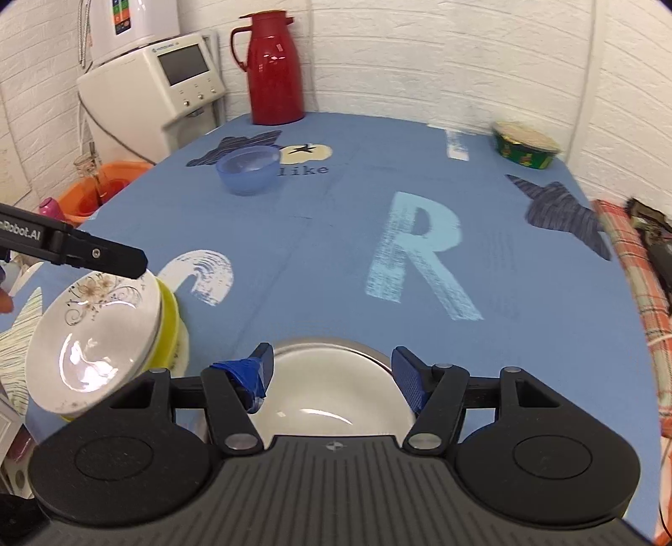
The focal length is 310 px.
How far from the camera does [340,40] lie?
0.611 m

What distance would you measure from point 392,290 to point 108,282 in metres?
0.312

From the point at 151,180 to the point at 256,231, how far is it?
32.4cm

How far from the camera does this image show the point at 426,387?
92mm

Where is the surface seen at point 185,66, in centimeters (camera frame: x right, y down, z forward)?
(-40.1, -55.0, 62.5)

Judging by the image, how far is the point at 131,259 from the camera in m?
0.157

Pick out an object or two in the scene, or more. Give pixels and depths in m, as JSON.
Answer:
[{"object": "blue tablecloth", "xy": [319, 252], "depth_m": 0.347}, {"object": "white swirl", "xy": [206, 273], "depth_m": 0.330}, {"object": "white appliance", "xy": [160, 93], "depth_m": 0.587}, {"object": "red thermos jug", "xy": [275, 72], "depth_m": 0.620}, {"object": "white bowl", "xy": [332, 399], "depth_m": 0.200}, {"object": "metal bowl", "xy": [366, 349], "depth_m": 0.203}]

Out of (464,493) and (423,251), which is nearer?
(464,493)

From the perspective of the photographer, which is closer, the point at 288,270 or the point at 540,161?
the point at 288,270

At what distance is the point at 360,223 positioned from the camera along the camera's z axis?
386mm

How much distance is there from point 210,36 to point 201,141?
37.3cm

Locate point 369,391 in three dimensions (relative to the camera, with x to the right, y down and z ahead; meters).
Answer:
(0.022, 0.076, 0.194)

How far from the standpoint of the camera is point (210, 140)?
0.651m

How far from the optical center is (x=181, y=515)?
0.033 metres

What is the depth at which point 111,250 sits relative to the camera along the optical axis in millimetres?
142

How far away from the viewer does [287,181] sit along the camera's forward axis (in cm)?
47.0

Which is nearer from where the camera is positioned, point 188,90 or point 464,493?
point 464,493

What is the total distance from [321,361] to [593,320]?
302 mm
